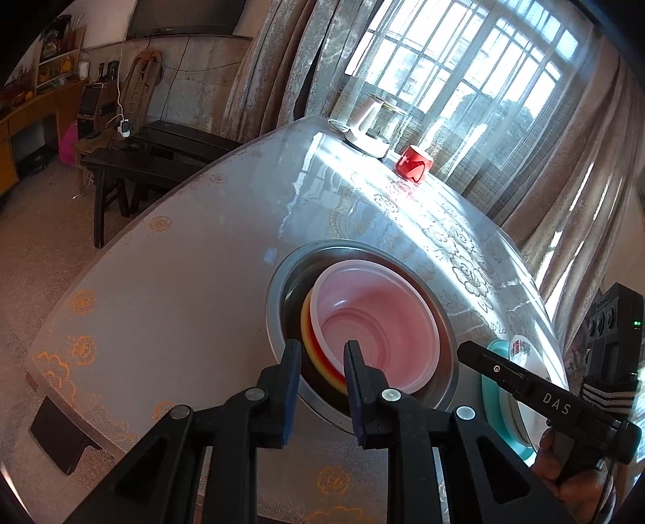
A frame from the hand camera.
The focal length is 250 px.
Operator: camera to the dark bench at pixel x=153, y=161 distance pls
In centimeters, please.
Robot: Approximately 85.4 centimeters.
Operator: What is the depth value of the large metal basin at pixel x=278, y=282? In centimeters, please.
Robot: Around 17.4 centimeters.
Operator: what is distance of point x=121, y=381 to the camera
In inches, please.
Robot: Maybe 5.1 inches.
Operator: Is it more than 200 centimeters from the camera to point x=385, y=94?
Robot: no
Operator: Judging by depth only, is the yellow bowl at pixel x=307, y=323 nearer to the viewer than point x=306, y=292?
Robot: yes
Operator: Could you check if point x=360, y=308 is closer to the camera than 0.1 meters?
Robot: no
